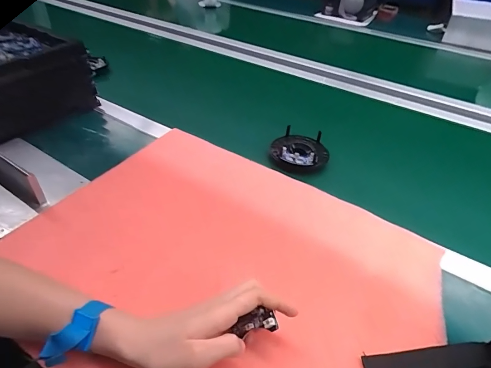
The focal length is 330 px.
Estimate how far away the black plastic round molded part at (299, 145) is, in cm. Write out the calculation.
Opposite edges: (270, 144), (329, 155)
Real size ≈ 10.7 cm
Size in pixels = √((329 − 270)² + (155 − 144)²) = 60 px
Depth = focal length × real size ÷ size in pixels = 330 × 10.7 ÷ 60 = 58.8 cm
